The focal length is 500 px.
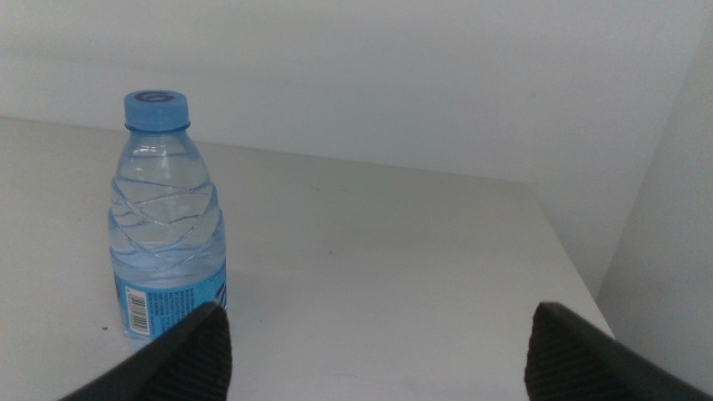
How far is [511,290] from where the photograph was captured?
438 millimetres

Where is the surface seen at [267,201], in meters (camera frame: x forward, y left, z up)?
(0.519, 0.091, -0.002)

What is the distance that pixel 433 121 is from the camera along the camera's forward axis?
62.5 cm

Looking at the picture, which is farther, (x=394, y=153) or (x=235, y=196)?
(x=394, y=153)

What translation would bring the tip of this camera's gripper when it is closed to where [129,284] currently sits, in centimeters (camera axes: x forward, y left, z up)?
(17.3, 13.7, -1.7)

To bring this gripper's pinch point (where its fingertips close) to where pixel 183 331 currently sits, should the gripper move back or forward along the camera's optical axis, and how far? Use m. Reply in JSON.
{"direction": "back", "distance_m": 0.022}

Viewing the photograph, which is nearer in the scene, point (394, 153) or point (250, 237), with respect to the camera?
point (250, 237)

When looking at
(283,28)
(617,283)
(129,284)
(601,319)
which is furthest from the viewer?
(617,283)

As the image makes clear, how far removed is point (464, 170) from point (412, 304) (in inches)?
11.49

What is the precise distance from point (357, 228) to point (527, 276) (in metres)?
0.16

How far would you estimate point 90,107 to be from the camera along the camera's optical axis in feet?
2.13

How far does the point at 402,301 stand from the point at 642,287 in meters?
0.38

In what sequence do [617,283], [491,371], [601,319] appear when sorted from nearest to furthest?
[491,371] → [601,319] → [617,283]

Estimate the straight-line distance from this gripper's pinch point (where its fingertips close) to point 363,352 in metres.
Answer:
0.24

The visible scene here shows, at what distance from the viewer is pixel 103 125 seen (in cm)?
65.8

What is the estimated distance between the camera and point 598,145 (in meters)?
0.62

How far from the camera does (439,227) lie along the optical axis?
1.700ft

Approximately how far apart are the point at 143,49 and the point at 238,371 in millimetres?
446

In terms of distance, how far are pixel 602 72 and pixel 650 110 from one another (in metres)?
0.08

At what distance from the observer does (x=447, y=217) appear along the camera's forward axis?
540 millimetres

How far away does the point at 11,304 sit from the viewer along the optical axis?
1.139 feet

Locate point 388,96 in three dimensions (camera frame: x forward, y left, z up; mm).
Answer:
(614, -38, 126)

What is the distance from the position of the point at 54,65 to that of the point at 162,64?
0.454ft

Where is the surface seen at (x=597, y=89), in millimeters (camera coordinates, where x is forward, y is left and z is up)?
(594, -282, 129)

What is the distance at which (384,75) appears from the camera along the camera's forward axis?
0.60 m

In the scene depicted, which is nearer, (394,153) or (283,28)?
(283,28)

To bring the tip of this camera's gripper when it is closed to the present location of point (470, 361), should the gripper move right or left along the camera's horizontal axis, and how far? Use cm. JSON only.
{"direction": "right", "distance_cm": 7.4}
